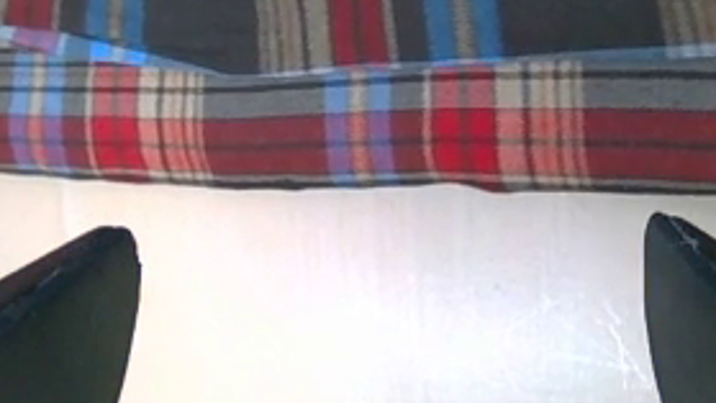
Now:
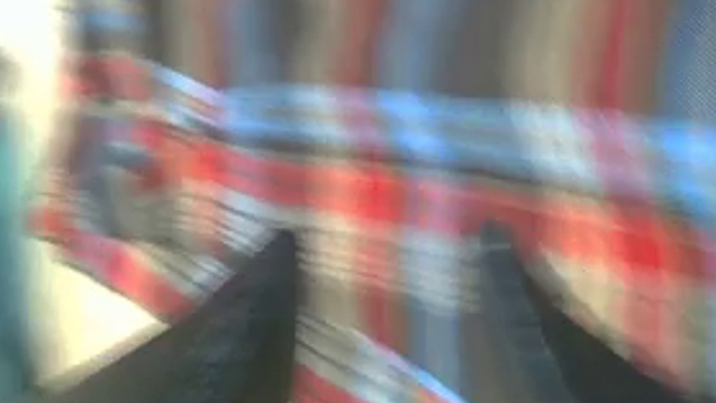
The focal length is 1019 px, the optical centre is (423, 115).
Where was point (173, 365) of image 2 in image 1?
on the gripper
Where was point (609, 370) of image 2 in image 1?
on the gripper
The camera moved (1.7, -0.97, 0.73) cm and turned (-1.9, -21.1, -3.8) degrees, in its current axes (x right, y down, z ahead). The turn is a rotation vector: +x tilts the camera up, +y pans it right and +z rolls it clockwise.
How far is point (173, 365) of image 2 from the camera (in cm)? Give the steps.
Same point in image 1: it moves with the camera, so can't triangulate
Depth by eye ≈ 9.1 cm
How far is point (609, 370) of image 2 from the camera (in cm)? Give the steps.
Same point in image 1: it moves with the camera, so can't triangulate
Depth by eye ≈ 9.0 cm
